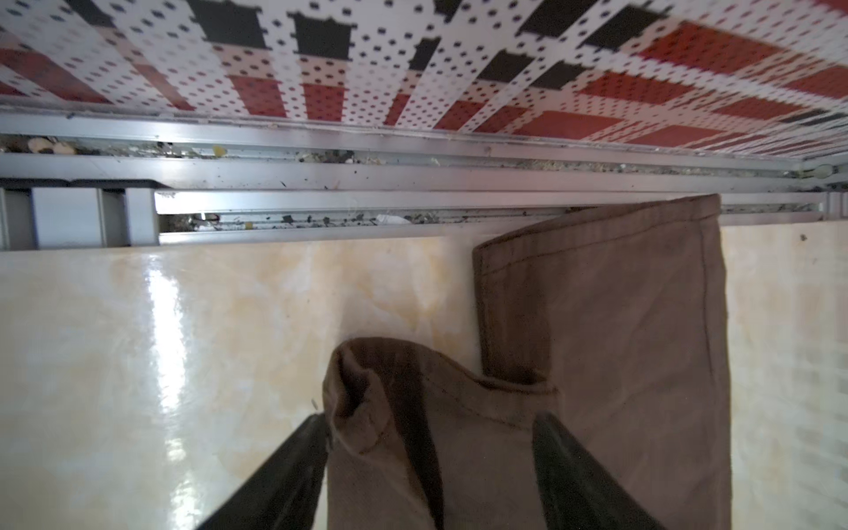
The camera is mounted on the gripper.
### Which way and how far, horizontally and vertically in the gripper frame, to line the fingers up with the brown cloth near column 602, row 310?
116 mm right, then 29 mm down

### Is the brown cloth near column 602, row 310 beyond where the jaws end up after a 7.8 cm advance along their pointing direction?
yes

